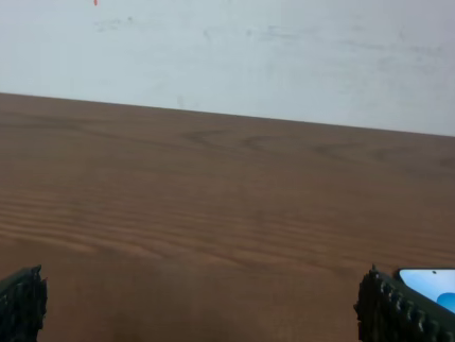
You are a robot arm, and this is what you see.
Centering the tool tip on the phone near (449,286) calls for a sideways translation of 21.8 cm to the right.
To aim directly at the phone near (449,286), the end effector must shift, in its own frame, down.
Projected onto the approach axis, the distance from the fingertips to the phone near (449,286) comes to 15.7 cm.
